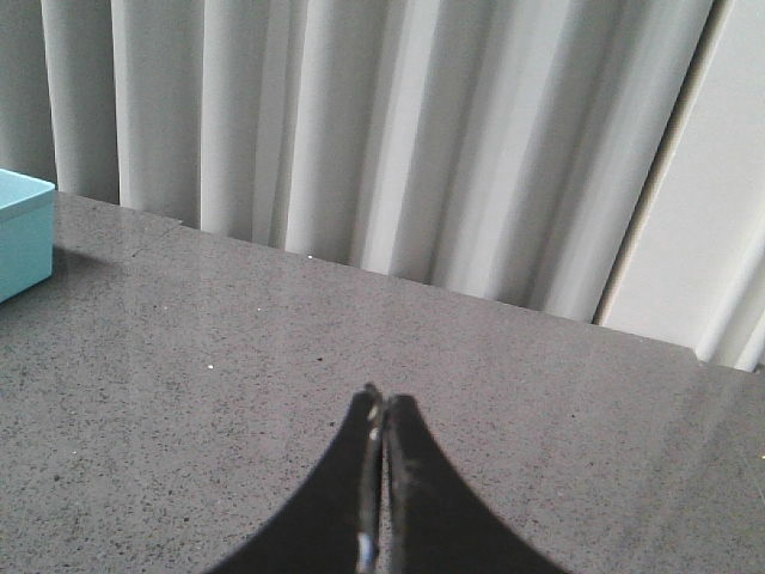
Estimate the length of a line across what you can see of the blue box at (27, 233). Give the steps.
Real size ≈ 11.3 cm
Opposite edges: (27, 176), (27, 287)
Size in pixels = 287 - 176 = 111 px
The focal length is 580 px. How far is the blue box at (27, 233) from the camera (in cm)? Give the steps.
Depth = focal length * real size / size in pixels = 580 * 11.3 / 111 = 59.0 cm
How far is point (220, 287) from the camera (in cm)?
67.3
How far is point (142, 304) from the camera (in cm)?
62.0
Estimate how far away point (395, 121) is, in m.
0.679
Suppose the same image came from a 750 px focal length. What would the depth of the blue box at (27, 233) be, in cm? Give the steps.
Depth = focal length * real size / size in pixels = 750 * 11.3 / 111 = 76.4 cm
